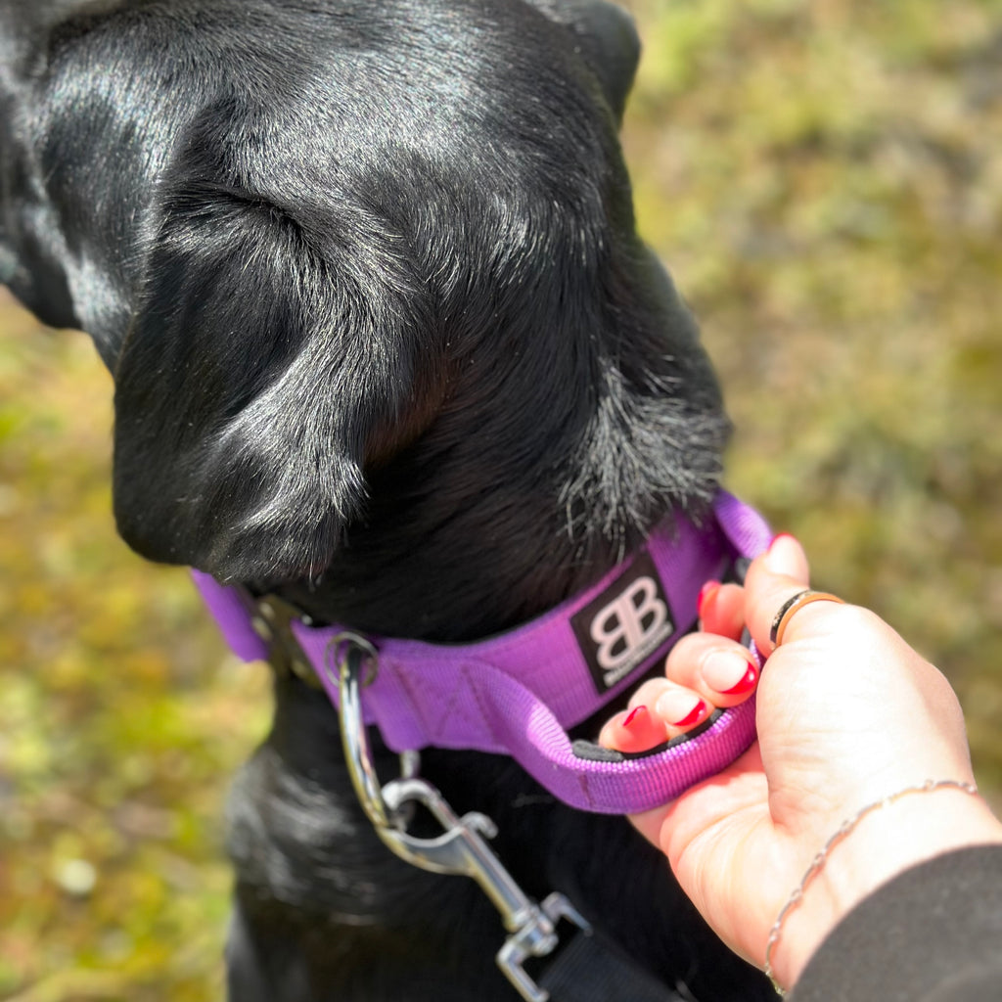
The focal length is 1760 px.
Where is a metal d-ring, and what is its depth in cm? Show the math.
Location: (353, 720)
Endpoints: (343, 634), (378, 831)
Apparent span = √((378 - 343)² + (831 - 634)²) = 200 px
Actual span ≈ 5.2 cm
Distance from the camera = focal length × actual span / apparent span = 1760 × 5.2 / 200 = 45.8 cm
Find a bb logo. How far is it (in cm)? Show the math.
Location: (624, 624)
Endpoints: (595, 682), (653, 561)
Apparent span = √((653 - 595)² + (682 - 561)²) = 134 px
Actual span ≈ 3.6 cm
Distance from the camera = focal length × actual span / apparent span = 1760 × 3.6 / 134 = 47.3 cm
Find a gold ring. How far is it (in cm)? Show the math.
Location: (795, 609)
Endpoints: (768, 631), (826, 591)
Apparent span = √((826 - 768)² + (631 - 591)²) = 70 px
Actual span ≈ 1.8 cm
Distance from the camera = focal length × actual span / apparent span = 1760 × 1.8 / 70 = 45.3 cm
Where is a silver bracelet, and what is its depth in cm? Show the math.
Location: (830, 845)
Endpoints: (765, 976), (926, 780)
Apparent span = √((926 - 765)² + (976 - 780)²) = 254 px
Actual span ≈ 5.8 cm
Distance from the camera = focal length × actual span / apparent span = 1760 × 5.8 / 254 = 40.2 cm
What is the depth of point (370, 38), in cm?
45.5
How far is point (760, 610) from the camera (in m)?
0.455
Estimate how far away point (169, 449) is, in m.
0.446
